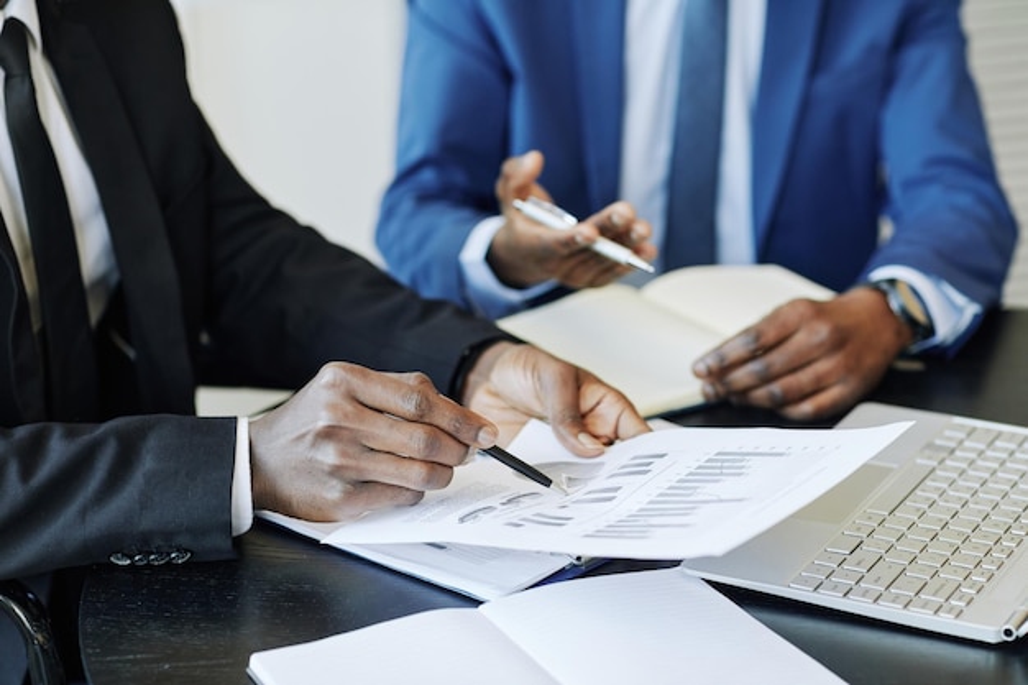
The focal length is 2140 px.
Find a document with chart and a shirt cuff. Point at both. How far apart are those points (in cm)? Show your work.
Document with chart: at (634, 491), depth ≈ 112.9 cm
Shirt cuff: at (242, 480), depth ≈ 118.0 cm
Gap across the image ≈ 21.3 cm
Depth gap = 118.0 - 112.9 = 5.1 cm
Total distance = √(gap across the image² + depth gap²) = √(21.3² + 5.1²) = 21.9 cm
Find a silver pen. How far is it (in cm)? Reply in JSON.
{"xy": [569, 222], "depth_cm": 150.9}
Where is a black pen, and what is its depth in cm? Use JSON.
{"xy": [523, 467], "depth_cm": 117.1}
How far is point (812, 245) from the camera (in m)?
1.85
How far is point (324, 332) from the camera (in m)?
1.46
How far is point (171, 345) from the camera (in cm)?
140.0
